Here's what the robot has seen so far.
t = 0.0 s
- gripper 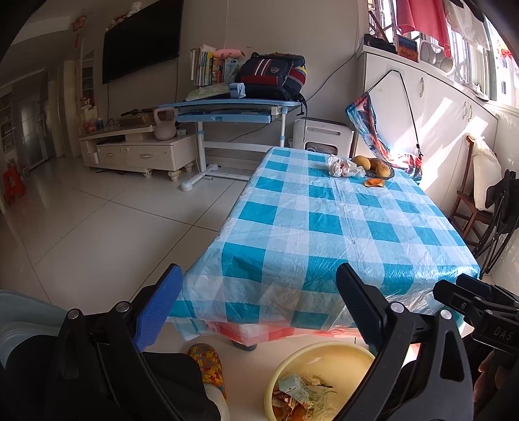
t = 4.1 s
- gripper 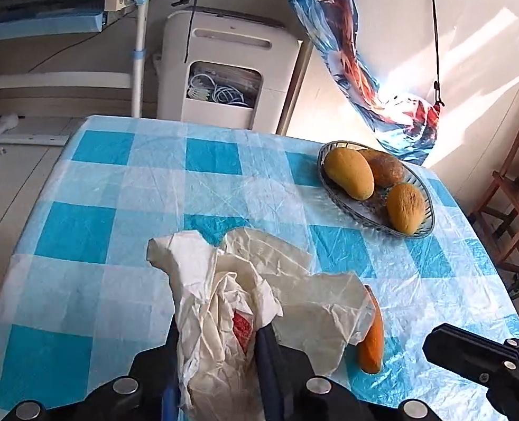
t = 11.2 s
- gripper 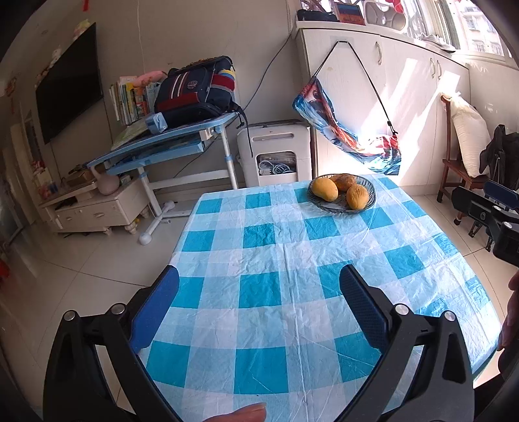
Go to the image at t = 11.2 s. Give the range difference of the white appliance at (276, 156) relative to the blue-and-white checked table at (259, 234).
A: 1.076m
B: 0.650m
B
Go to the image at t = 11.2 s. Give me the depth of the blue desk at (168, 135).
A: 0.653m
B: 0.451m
A
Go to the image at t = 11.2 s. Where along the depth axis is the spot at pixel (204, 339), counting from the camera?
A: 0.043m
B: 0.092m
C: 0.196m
C
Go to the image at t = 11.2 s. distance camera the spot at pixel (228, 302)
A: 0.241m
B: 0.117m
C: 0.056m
A
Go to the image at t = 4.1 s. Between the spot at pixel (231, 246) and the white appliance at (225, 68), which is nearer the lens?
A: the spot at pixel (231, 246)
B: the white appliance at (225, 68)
A
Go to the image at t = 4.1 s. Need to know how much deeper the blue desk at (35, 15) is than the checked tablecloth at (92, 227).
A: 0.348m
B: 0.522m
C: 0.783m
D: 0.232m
D
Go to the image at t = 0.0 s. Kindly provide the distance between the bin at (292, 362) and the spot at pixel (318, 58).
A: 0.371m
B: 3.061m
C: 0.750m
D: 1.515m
D
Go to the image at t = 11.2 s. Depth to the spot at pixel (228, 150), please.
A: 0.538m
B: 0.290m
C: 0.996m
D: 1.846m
C
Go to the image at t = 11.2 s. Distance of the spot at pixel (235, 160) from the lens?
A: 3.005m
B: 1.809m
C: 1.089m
C
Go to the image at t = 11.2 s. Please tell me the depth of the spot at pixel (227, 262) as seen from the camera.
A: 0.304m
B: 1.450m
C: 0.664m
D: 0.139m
A
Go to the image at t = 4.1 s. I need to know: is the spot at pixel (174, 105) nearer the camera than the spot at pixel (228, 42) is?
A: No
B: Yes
A
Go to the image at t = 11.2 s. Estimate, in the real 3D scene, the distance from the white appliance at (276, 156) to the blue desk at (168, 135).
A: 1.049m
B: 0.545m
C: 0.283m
B
